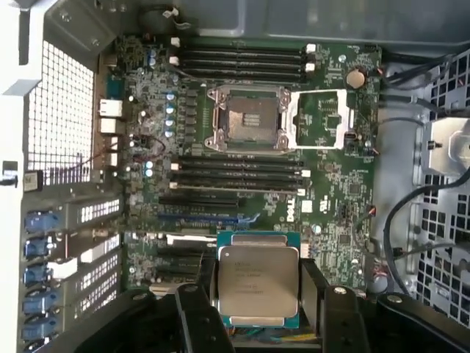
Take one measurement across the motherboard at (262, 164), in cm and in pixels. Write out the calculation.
Actual size ≈ 28.5 cm
Opposite edges: (123, 162), (373, 166)
Size in pixels = √((373 - 123)² + (166 - 162)²) = 250 px
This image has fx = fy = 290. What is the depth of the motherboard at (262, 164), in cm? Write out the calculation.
Depth = focal length × actual size / size in pixels = 290 × 28.5 / 250 = 33.1 cm
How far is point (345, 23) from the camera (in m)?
0.287
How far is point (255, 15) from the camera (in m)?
0.280
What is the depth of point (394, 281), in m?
0.330
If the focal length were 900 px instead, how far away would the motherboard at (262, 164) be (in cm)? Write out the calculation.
Depth = focal length × actual size / size in pixels = 900 × 28.5 / 250 = 102.6 cm
